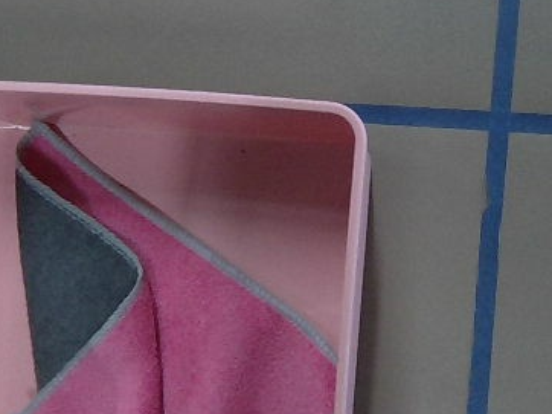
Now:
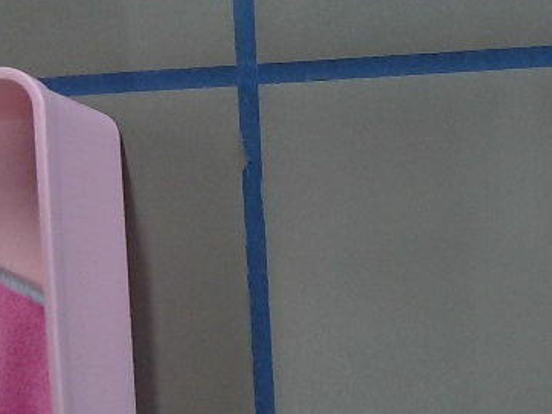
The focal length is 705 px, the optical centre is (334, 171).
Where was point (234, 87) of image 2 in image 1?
[485, 132]
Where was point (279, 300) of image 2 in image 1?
[504, 341]
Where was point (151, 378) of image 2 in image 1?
[371, 396]
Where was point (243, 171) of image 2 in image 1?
[483, 213]
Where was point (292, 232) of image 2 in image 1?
[524, 278]
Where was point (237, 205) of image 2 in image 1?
[473, 244]
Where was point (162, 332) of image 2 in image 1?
[387, 355]
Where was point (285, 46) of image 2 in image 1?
[540, 99]
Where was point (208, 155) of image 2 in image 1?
[451, 193]
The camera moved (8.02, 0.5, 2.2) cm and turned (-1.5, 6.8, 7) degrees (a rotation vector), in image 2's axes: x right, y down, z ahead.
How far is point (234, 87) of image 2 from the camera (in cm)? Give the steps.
Match in image 1: (485, 132)
Lens distortion: small
Without the rotation = (485, 132) rotated by (1.5, -6.8, -7) degrees = (393, 102)
Shift in x = 393 - 234 = 159 px
Pixels from centre = 393 - 334 = 59 px
Depth = (focal length * move right - pixels from centre * move ahead) / shift = (705 * 8.02 - 59 * 2.2) / 159 = (5654.1 - 129.8) / 159 = 5524.3 / 159 = 34.7 cm
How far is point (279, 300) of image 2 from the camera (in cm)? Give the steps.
Match in image 1: (504, 341)
Lens distortion: small
Without the rotation = (504, 341) rotated by (1.5, -6.8, -7) degrees = (435, 302)
Shift in x = 435 - 279 = 156 px
Pixels from centre = 435 - 334 = 101 px
Depth = (focal length * move right - pixels from centre * move ahead) / shift = (705 * 8.02 - 101 * 2.2) / 156 = (5654.1 - 222.2) / 156 = 5431.9 / 156 = 34.8 cm
